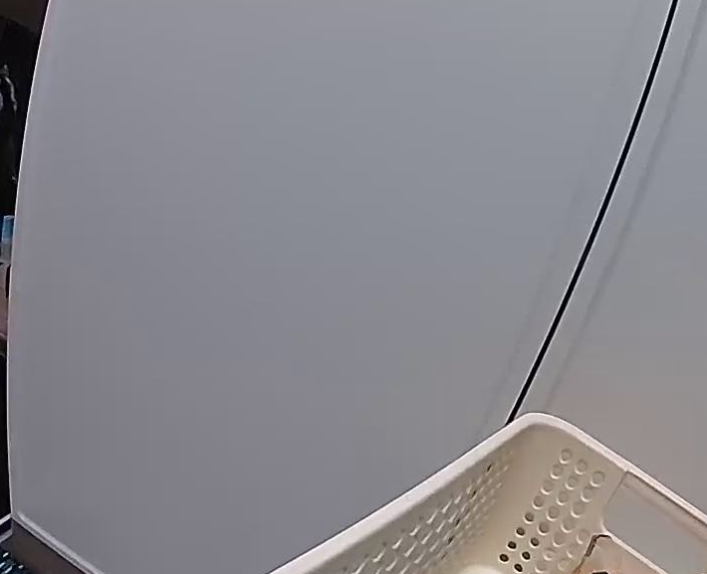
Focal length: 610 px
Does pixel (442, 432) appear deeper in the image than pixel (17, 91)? No
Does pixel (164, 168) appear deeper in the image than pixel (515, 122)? Yes
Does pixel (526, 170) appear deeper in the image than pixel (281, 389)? No
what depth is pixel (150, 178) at 43 centimeters
